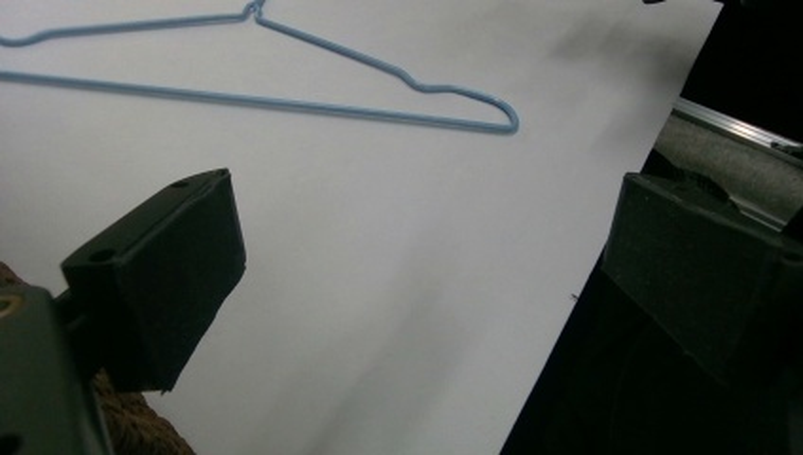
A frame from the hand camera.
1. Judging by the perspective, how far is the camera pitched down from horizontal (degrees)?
53 degrees.
